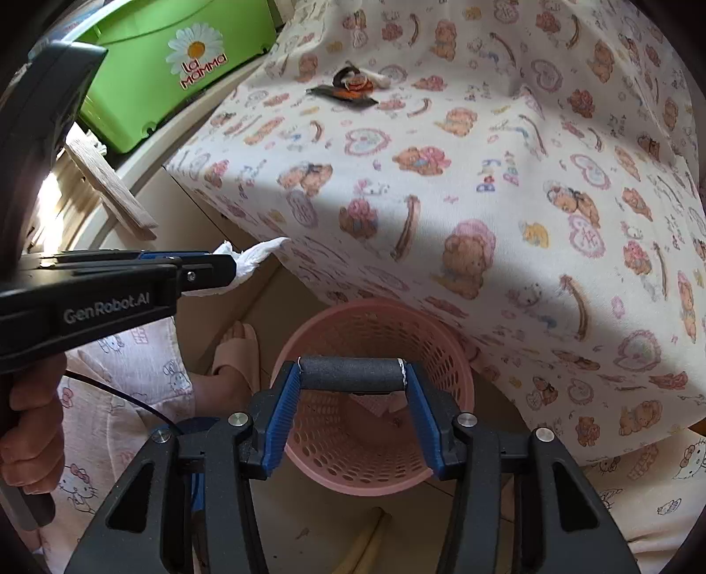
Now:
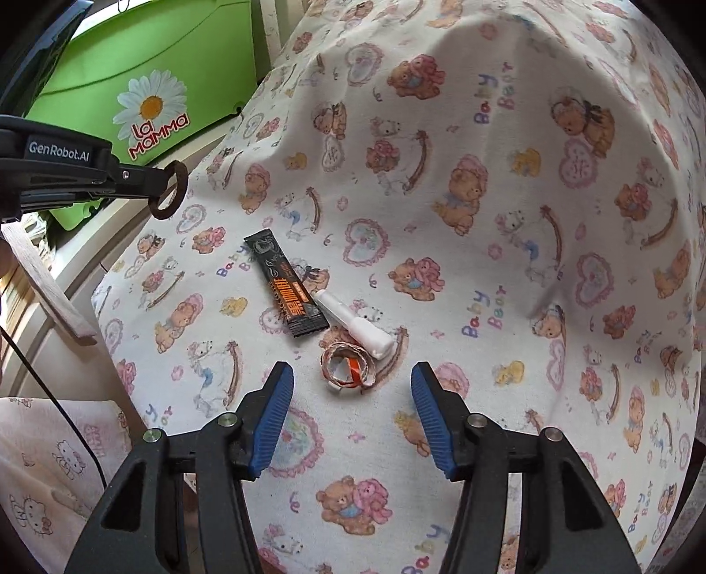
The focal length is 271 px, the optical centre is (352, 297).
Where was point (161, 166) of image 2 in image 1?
[210, 93]
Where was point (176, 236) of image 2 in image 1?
[245, 108]
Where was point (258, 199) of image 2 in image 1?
[309, 75]
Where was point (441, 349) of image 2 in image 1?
[453, 104]
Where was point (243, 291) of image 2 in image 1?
[314, 106]
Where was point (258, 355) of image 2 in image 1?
[334, 119]
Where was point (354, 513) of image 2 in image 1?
[423, 163]
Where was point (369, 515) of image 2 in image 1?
[434, 163]
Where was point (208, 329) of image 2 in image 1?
[291, 123]
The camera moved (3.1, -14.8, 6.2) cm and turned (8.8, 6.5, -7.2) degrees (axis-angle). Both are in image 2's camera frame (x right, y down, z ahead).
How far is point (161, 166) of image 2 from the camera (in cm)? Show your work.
Same point in image 1: (210, 93)
Lens distortion: too large to triangulate
Estimated depth: about 27.7 cm
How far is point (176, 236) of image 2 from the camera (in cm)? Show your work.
Same point in image 1: (245, 108)
Lens distortion: too large to triangulate
Estimated depth: about 20.7 cm
